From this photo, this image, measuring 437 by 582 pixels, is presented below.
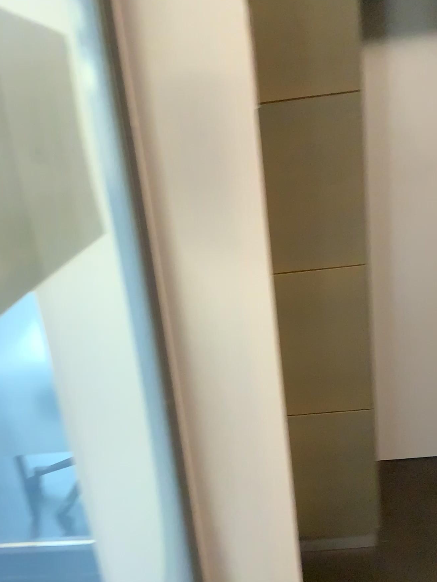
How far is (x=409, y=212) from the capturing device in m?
2.08

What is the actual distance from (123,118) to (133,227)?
0.23 metres

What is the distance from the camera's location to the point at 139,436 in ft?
2.65

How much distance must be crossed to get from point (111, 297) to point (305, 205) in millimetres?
881

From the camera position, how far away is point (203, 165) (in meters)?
1.15

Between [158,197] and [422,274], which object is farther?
[422,274]

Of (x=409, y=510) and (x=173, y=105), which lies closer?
(x=173, y=105)

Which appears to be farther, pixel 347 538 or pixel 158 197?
pixel 347 538

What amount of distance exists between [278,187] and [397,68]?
0.81 meters

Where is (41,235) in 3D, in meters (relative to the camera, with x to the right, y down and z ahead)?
(-0.25, -0.08, 0.74)

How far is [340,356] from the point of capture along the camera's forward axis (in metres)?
1.74

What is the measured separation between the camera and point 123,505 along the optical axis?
741 mm

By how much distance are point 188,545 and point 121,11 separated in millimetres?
1354

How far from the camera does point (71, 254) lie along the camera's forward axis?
2.46 ft

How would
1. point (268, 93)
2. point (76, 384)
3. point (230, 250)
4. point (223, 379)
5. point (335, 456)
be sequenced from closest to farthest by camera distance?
point (76, 384)
point (230, 250)
point (223, 379)
point (268, 93)
point (335, 456)

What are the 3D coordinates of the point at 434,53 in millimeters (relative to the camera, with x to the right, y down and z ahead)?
(784, -860, 1894)

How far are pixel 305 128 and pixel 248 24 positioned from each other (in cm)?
50

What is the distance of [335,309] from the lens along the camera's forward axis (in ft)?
5.54

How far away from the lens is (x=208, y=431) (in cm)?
136

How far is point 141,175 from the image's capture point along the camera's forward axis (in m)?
1.17

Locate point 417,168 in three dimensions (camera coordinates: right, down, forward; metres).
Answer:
(0.77, -0.47, 2.02)

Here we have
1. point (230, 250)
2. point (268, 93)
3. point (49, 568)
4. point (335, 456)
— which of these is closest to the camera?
point (230, 250)

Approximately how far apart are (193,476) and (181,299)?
0.49 metres
